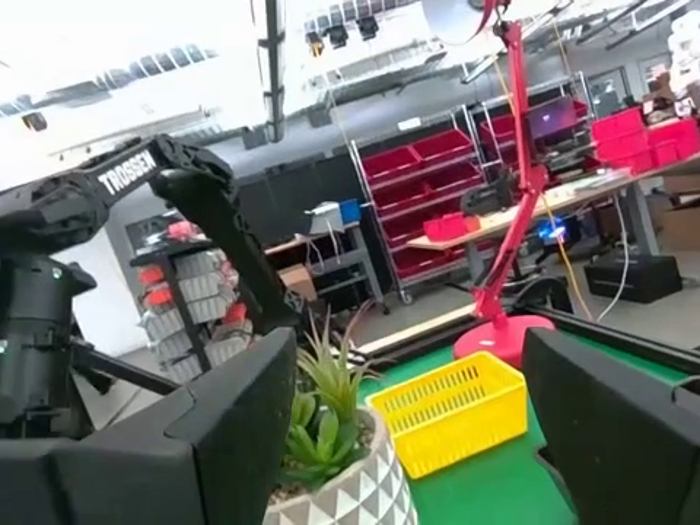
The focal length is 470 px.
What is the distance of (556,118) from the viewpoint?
4.626 metres

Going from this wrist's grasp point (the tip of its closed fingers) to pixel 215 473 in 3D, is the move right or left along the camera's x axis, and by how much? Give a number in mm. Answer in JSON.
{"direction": "left", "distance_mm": 32}

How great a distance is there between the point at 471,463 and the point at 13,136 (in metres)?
4.727

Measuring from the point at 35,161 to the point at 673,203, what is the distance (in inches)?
217.84

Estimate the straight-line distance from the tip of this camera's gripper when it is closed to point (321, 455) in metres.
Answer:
0.210

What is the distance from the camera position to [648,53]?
4916 mm

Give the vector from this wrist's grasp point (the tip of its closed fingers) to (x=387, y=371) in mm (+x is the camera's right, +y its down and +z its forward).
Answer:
(49, 163, 677)

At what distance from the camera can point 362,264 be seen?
15.736 feet

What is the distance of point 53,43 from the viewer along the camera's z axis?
3.256 meters

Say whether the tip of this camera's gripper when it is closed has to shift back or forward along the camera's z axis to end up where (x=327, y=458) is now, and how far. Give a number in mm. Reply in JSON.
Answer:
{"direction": "forward", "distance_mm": 181}

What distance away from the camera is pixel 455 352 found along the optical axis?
0.689 meters

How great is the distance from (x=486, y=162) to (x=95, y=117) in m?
3.841

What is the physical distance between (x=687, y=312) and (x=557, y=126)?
2615mm

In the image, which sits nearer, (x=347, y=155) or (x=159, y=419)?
(x=159, y=419)

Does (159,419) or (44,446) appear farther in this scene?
(159,419)

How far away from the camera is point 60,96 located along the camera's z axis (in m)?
3.786

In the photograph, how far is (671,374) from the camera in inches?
19.13

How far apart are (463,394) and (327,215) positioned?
13.798 ft

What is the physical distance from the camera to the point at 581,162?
3643 mm

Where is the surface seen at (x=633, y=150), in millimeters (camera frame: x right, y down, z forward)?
(1846, -726, 2981)

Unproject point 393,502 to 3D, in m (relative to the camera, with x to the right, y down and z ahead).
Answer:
(0.027, 0.152, 0.295)

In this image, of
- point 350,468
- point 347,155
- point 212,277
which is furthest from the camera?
point 347,155

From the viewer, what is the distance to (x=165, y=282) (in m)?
2.872

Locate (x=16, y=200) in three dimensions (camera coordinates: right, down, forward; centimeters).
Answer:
(-24.3, -4.5, 34.6)

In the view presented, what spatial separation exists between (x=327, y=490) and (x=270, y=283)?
45.8 centimetres

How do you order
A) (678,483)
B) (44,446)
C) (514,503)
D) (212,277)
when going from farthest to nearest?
(212,277), (514,503), (678,483), (44,446)

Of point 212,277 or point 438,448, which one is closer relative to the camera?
point 438,448
